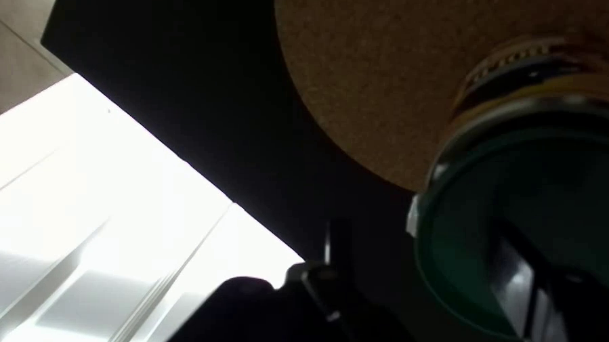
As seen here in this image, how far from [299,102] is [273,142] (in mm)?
31

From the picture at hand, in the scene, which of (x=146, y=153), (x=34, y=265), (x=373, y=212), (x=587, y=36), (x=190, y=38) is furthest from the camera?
(x=146, y=153)

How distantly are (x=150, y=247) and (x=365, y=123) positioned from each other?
27.97 inches

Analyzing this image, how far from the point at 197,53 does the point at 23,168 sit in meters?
0.772

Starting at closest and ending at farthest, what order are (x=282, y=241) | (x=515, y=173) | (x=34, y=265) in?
(x=515, y=173)
(x=282, y=241)
(x=34, y=265)

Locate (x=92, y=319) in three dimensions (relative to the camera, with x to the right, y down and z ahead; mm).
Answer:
(-313, 220, 738)

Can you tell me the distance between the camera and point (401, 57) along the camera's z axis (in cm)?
21.8

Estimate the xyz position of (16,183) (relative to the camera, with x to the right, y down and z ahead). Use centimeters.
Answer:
(-48.8, 2.2, 87.0)

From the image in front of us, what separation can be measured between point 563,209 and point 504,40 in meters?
0.086

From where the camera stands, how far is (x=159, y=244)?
2.890ft

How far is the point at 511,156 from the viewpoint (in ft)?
0.459

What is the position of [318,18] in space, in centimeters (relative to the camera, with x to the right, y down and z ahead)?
(0.6, -6.6, 22.2)

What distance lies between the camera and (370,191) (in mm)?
279

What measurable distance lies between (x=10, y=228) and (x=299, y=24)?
2.471 feet

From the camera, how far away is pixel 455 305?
0.165m

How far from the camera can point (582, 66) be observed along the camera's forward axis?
6.06 inches

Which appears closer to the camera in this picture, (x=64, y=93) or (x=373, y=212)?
(x=373, y=212)

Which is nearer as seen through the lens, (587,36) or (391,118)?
(587,36)

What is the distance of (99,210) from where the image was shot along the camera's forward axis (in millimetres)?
892

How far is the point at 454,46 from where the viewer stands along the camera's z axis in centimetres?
20.7

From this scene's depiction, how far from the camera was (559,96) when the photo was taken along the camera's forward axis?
139mm

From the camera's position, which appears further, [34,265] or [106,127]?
[106,127]
